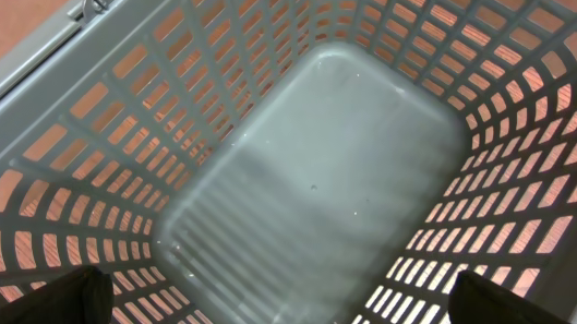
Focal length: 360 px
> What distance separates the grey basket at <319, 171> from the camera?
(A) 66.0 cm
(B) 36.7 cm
(B)
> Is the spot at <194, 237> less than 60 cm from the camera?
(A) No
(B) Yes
(B)
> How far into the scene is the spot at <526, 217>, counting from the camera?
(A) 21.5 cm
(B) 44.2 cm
(A)
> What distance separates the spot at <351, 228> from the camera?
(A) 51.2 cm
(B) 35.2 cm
(B)
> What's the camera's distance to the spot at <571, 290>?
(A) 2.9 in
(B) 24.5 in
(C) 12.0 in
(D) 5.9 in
(D)
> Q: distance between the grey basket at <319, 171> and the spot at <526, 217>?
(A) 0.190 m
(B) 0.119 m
(A)
